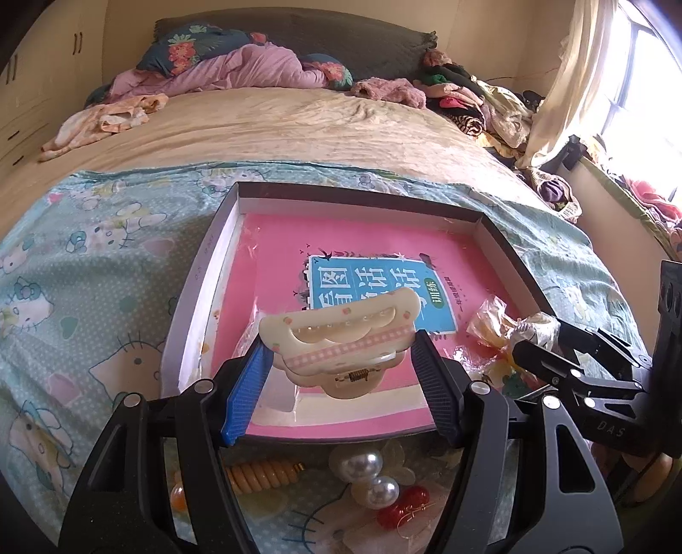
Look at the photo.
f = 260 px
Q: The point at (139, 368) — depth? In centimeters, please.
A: 12.9 cm, roughly.
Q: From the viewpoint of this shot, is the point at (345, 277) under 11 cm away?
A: no
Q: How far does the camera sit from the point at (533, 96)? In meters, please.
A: Somewhere near 1.261 m.
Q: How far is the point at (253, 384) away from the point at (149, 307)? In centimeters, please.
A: 13.9 cm
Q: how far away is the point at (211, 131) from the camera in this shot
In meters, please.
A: Approximately 0.451 m.
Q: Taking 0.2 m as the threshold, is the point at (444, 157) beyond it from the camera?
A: yes
